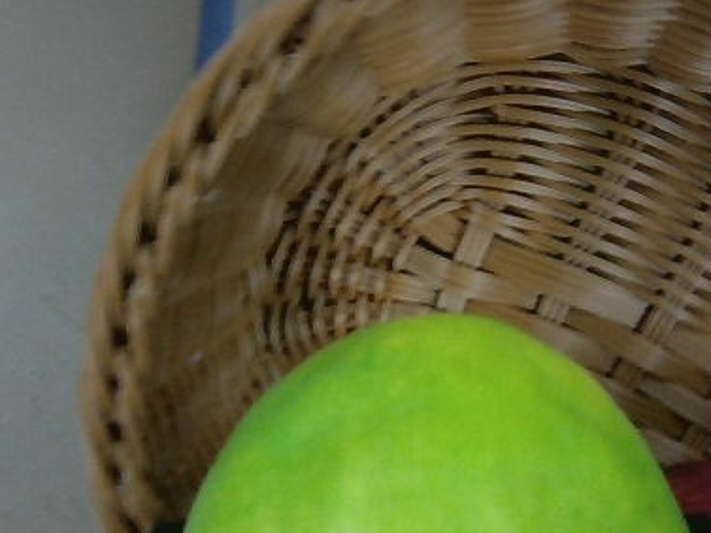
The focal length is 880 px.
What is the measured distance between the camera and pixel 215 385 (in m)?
0.248

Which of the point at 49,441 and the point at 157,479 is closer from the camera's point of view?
the point at 157,479

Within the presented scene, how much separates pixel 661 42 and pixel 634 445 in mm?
121

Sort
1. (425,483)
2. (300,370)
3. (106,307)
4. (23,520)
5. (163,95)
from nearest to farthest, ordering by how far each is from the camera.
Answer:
1. (425,483)
2. (300,370)
3. (106,307)
4. (163,95)
5. (23,520)

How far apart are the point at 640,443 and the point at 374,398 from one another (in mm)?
50

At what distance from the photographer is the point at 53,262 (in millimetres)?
272

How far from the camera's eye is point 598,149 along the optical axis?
10.02 inches

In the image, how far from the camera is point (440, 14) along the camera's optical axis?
8.13 inches

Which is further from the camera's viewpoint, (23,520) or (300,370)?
(23,520)

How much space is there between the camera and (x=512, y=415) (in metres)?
0.144

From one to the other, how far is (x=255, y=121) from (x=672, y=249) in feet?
0.448

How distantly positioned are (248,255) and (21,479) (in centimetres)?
11.9

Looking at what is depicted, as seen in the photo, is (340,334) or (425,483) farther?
(340,334)

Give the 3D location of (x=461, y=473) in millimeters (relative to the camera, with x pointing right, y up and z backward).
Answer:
(16, -32, -137)

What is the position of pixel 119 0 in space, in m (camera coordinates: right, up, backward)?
(-0.067, 0.076, -0.248)

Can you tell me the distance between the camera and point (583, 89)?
24.7cm

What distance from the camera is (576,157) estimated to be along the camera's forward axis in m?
0.252

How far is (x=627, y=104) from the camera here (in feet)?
0.815

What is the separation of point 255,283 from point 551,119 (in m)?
0.097

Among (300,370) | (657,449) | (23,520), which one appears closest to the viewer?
(300,370)

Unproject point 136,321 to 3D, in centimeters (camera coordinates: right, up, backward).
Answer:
(-5.0, -1.2, -20.2)

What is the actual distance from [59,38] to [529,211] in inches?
5.72

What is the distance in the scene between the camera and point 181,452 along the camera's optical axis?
9.21 inches
